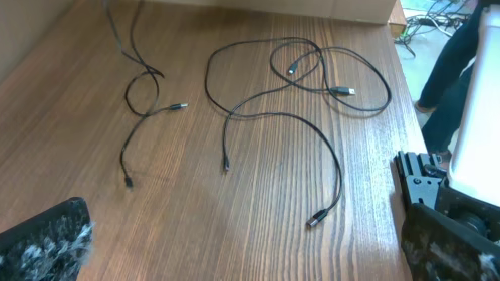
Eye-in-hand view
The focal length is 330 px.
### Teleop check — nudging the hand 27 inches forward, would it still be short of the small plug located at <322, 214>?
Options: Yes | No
No

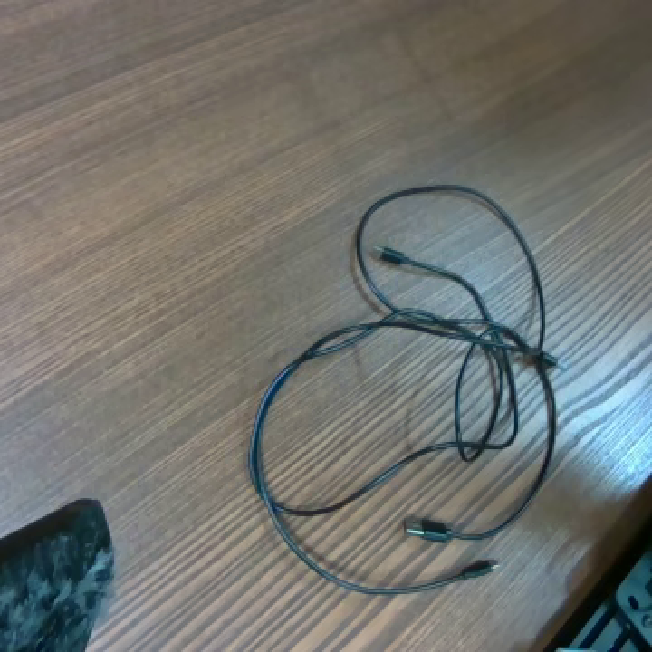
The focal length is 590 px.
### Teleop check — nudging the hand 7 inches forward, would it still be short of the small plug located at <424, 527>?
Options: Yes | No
Yes

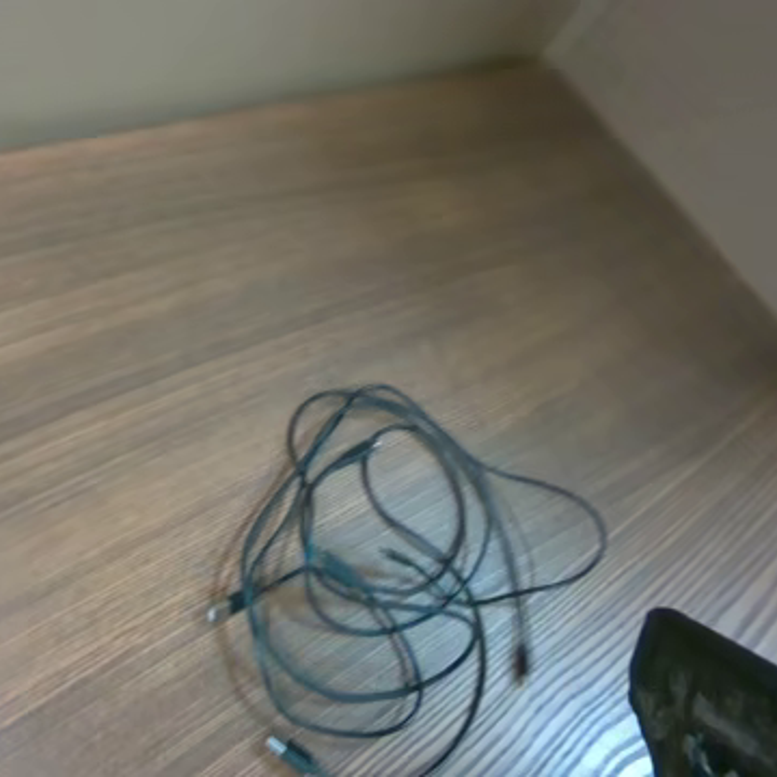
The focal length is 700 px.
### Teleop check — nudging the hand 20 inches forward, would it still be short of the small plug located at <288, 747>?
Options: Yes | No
No

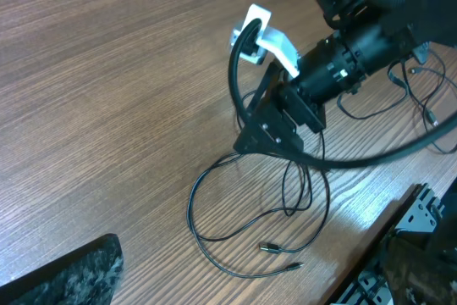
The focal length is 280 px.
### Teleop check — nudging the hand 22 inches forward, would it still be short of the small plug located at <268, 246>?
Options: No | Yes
No

